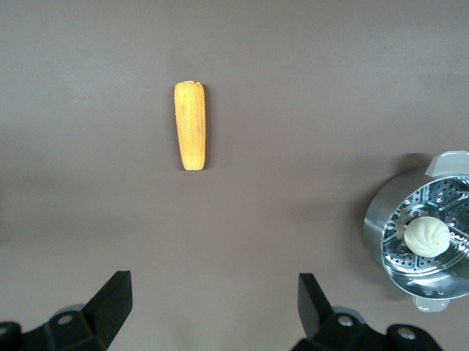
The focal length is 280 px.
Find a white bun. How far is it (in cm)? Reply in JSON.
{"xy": [428, 236], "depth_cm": 53.1}
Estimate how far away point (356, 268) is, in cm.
59.2
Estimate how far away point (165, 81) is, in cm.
50.6
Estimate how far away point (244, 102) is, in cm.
51.4
